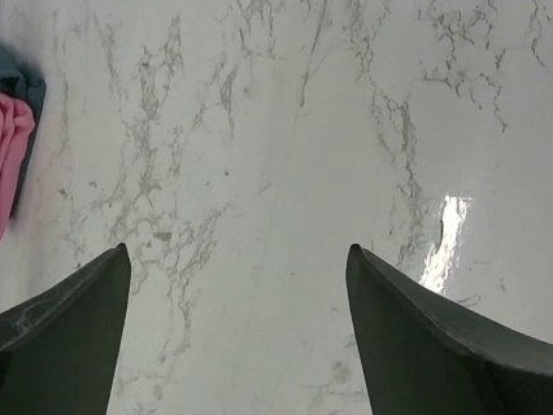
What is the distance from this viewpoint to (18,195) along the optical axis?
62.6 centimetres

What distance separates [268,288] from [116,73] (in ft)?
0.887

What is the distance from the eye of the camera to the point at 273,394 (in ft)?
1.147

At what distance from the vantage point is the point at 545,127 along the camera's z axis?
24.2 centimetres

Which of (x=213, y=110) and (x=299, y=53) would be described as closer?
(x=299, y=53)

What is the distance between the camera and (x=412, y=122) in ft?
0.932

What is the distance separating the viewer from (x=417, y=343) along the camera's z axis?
0.095 meters

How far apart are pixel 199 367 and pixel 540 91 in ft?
0.992

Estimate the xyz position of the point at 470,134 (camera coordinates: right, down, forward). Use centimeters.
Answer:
(9.9, -3.8, 26.4)

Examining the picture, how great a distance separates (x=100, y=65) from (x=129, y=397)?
323mm

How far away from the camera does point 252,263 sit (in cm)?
36.2

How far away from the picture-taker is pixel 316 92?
1.069ft

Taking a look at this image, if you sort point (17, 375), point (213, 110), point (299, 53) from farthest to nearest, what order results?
point (213, 110), point (299, 53), point (17, 375)

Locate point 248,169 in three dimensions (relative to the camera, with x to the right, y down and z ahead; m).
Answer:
(-0.020, -0.028, 0.365)

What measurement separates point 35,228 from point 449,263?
49.9 centimetres

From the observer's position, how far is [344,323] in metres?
0.313

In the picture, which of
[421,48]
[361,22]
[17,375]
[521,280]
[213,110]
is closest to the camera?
[17,375]

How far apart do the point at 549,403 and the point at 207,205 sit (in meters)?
0.348

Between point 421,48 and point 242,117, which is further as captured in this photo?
point 242,117

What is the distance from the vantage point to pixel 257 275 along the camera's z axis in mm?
359

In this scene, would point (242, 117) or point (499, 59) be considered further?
point (242, 117)

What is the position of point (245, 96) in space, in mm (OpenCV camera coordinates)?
(-22, -81, 367)

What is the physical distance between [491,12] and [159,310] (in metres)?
0.331
